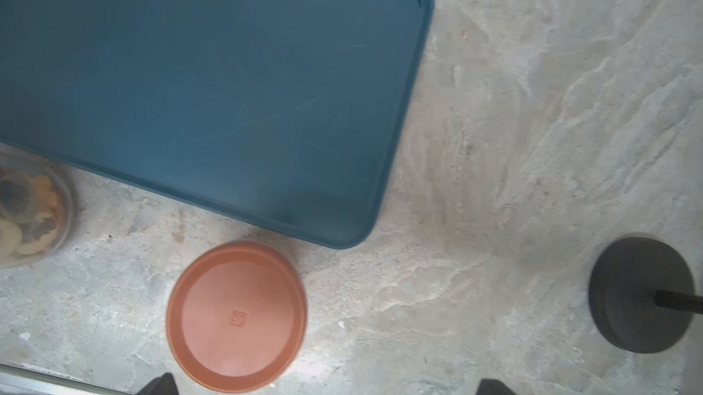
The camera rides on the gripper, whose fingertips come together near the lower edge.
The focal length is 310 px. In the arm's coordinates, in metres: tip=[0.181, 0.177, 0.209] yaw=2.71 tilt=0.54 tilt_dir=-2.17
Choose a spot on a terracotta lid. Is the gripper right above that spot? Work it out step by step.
Terracotta lid: pixel (236, 315)
Where the gripper would land: (310, 311)
Offset right in the picture ≈ -0.045 m
Offset up in the picture ≈ 0.000 m
Picture right, in the arm's axes = (cos(yaw), sin(yaw)) = (cos(2.71), sin(2.71)) = (-0.908, 0.418)
Picture up, in the arm's axes = (-sin(yaw), cos(yaw)) = (-0.418, -0.908)
Move = offset right * picture right + offset up * picture up = -0.045 * (-0.908, 0.418) + 0.000 * (-0.418, -0.908) = (0.041, -0.019) m
New position = tip + move = (0.181, 0.177) + (0.041, -0.019) = (0.222, 0.158) m
Length of the move = sqrt(0.041^2 + (-0.019)^2) = 0.045 m
Lined up (within 0.02 m)? 0.045 >= 0.02, so no
